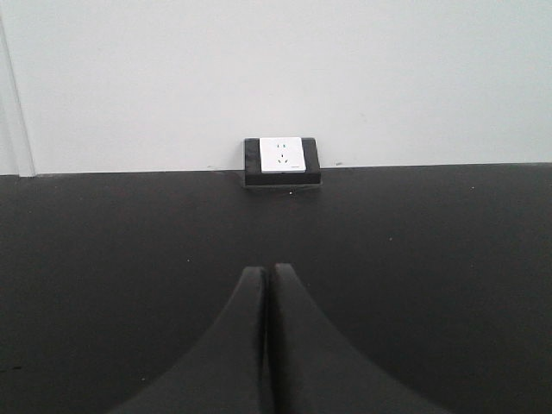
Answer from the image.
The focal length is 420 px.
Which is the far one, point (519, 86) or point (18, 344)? Point (519, 86)
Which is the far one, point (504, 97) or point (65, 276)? Point (504, 97)
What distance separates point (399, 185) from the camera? Approx. 805 millimetres
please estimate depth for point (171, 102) Approx. 822 millimetres
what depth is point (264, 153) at Approx. 821 millimetres
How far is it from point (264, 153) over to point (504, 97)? Approx. 500 millimetres
